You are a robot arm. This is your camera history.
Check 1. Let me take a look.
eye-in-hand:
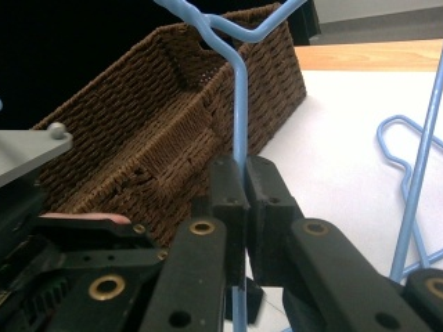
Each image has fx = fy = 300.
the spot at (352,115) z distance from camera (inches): 13.2
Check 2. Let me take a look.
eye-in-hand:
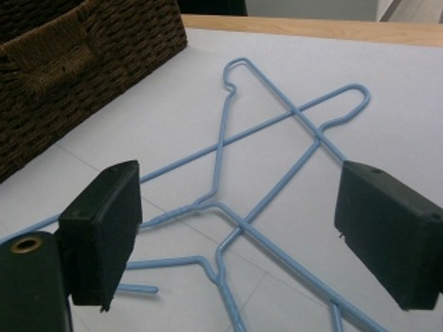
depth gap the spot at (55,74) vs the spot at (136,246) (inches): 3.8
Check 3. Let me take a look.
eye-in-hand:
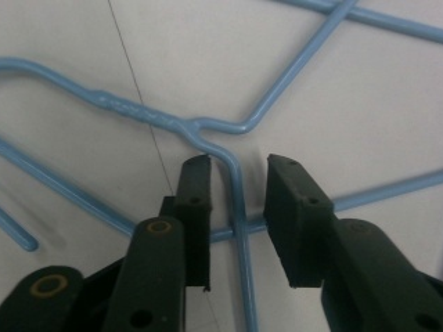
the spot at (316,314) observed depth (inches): 4.7
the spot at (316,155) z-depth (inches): 4.6
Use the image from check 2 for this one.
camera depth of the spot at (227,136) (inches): 11.3
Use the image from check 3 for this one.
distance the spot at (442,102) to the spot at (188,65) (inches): 4.0
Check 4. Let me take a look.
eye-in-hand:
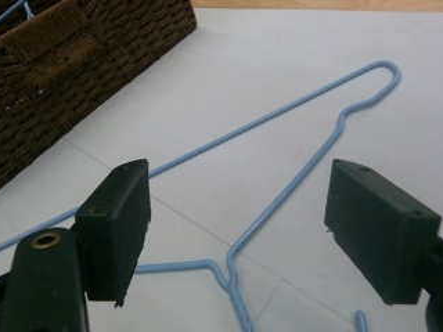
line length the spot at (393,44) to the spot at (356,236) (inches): 10.3
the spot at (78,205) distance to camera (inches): 10.0
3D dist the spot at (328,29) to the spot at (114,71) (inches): 9.7
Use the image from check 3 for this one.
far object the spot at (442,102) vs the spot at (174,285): spot at (442,102)
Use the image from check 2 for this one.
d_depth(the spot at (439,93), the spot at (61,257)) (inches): 8.0
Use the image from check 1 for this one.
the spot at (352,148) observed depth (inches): 12.0
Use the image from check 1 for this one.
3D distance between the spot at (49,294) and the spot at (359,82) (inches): 14.8
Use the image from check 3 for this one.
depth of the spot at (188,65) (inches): 4.3
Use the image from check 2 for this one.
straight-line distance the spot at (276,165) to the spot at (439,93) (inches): 6.3
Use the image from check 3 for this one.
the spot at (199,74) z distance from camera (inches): 4.4
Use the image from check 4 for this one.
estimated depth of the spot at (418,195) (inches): 7.0
